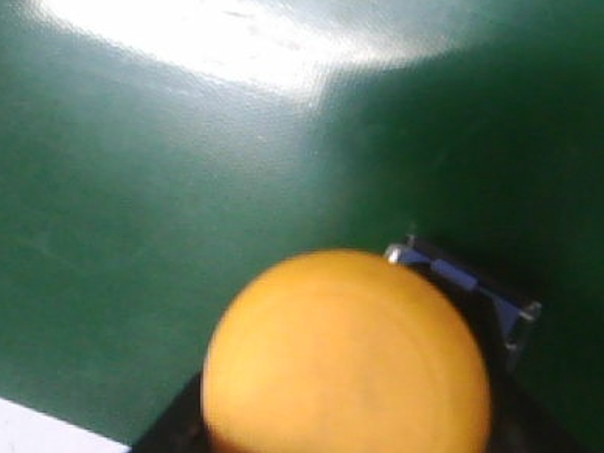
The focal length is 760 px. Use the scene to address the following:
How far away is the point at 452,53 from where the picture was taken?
15.5 cm

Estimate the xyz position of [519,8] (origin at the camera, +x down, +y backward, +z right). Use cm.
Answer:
(-4.4, -15.2, 4.4)

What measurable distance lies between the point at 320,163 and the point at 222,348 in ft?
0.233

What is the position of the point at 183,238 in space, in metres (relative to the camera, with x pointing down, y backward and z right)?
(0.003, -0.169, -0.026)

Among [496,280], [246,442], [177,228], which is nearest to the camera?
[246,442]

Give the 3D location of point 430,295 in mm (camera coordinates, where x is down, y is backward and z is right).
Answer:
(9, -99, 17)

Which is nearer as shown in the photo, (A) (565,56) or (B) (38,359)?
(A) (565,56)

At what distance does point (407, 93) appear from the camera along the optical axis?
0.158 metres

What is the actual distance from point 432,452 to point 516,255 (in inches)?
3.08

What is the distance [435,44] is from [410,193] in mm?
31

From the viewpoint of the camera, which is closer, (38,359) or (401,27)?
(401,27)

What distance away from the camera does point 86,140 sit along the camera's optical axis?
0.169 m

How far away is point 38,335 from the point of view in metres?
0.178

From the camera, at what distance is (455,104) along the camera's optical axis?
15.7cm

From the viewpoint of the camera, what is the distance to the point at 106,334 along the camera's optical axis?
6.91 inches

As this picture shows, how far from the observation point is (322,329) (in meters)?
0.095

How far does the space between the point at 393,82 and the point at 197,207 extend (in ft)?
0.164

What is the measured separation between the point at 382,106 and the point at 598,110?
0.044 meters

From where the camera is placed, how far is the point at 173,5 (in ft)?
0.531

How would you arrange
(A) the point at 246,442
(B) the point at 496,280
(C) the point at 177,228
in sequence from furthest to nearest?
(C) the point at 177,228 > (B) the point at 496,280 > (A) the point at 246,442

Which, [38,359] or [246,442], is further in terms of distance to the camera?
[38,359]

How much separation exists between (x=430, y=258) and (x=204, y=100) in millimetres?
59

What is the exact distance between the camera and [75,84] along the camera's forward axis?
0.167 metres
